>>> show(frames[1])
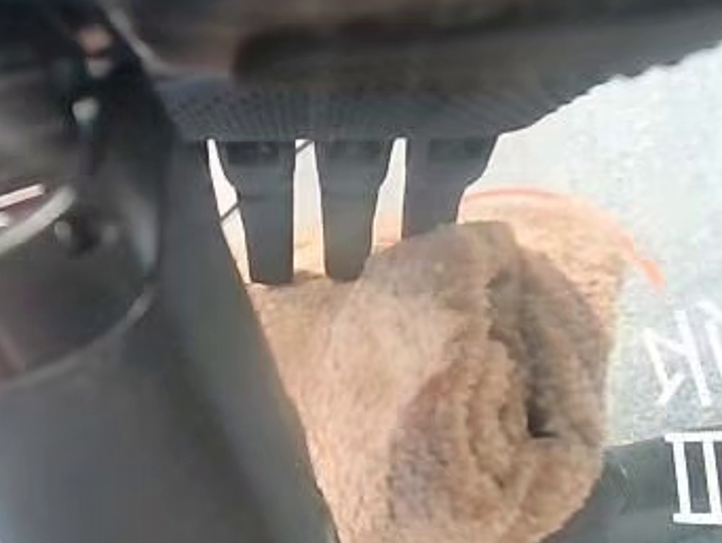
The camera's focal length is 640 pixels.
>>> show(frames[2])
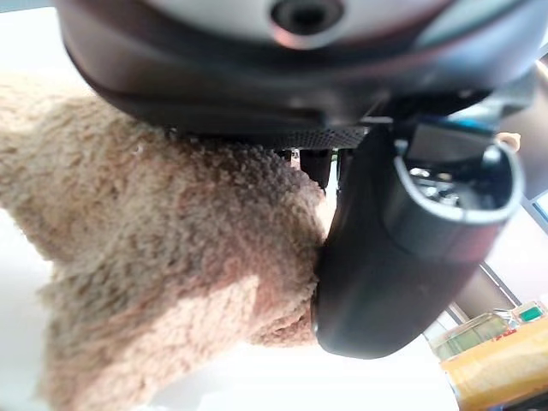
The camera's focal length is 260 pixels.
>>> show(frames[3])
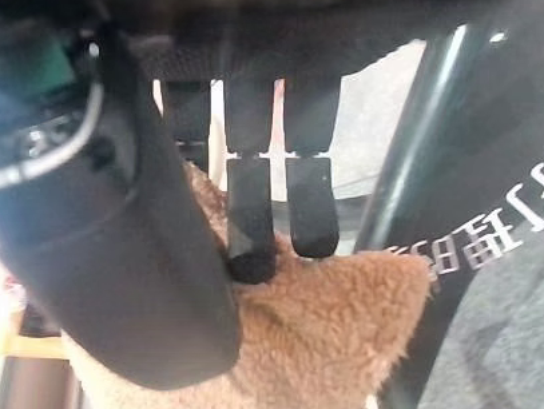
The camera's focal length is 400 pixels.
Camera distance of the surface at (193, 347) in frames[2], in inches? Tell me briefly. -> The depth is 2.5 inches.
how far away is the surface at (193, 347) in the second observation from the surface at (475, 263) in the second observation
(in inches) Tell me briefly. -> That's roughly 2.6 inches.
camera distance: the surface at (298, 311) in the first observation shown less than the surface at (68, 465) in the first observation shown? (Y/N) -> N
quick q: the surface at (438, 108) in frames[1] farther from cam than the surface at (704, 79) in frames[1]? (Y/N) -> N
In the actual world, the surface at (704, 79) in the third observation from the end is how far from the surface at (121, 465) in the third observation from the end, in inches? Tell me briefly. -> Looks like 23.0 inches.
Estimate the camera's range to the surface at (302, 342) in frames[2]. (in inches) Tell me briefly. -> The surface at (302, 342) in frames[2] sits about 3.7 inches away.
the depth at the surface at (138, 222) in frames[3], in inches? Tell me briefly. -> The camera is 2.3 inches from the surface at (138, 222) in frames[3].
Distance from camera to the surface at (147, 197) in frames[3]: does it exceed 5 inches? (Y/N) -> N
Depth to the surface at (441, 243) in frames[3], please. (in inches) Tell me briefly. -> Close to 9.4 inches.
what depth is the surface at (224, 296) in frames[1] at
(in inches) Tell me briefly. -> 2.6 inches, roughly.
